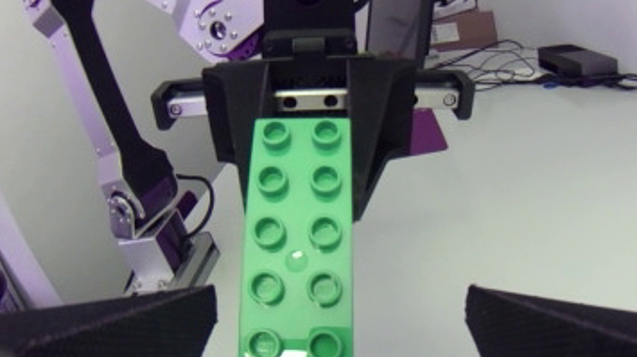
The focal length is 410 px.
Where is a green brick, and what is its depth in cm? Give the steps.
Location: (296, 307)
Edge pixels: (243, 275), (350, 275)
Apparent size = 350 - 243 = 107 px
Actual size ~ 2.9 cm
Depth = focal length * actual size / apparent size = 410 * 2.9 / 107 = 11.1 cm
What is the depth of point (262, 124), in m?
0.130
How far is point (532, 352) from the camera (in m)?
0.075
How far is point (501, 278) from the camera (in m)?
0.374
